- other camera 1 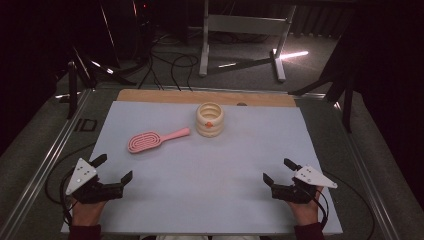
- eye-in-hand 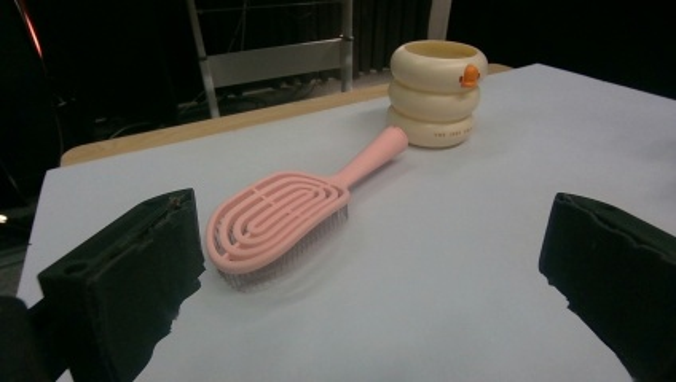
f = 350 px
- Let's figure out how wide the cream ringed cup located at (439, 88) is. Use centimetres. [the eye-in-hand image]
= 9.7
